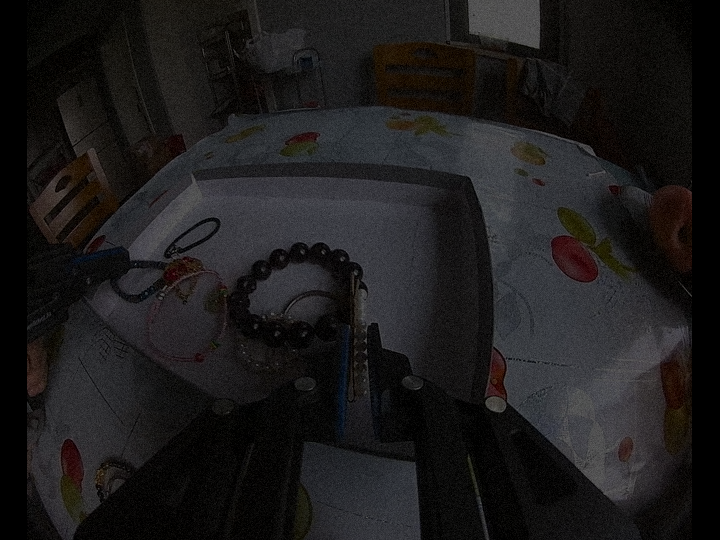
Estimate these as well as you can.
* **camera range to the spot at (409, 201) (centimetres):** 21.6
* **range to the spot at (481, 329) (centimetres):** 11.4
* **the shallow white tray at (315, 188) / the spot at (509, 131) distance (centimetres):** 35.8
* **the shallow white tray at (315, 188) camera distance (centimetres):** 23.1
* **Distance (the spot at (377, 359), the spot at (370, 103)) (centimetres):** 128.7
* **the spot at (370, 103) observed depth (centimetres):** 108.3
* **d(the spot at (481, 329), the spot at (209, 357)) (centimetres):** 15.6
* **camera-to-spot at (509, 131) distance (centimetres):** 35.4
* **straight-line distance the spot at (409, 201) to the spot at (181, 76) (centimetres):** 251.6
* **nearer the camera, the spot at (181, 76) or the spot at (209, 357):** spot at (209, 357)
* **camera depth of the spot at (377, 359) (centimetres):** 9.2
